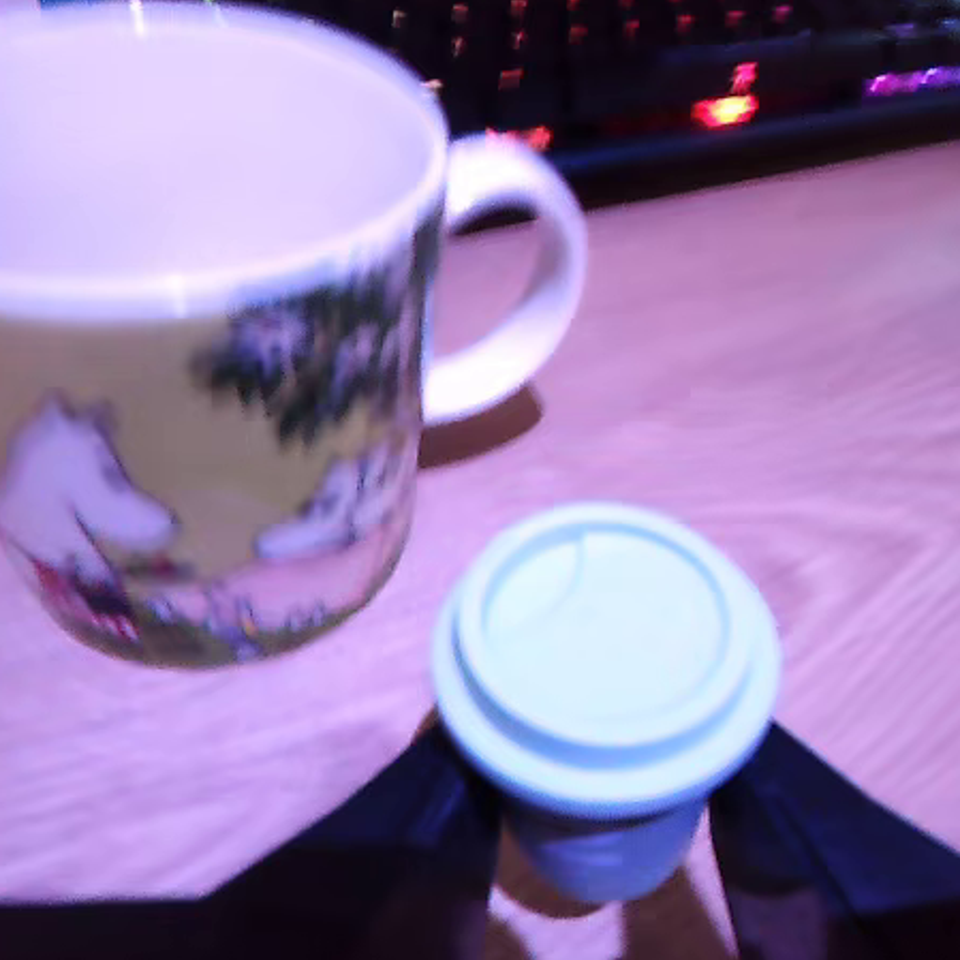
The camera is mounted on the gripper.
width (the cup at <608, 651>): 3.4 cm
sensor-to-cup at <608, 651> distance: 9.9 cm
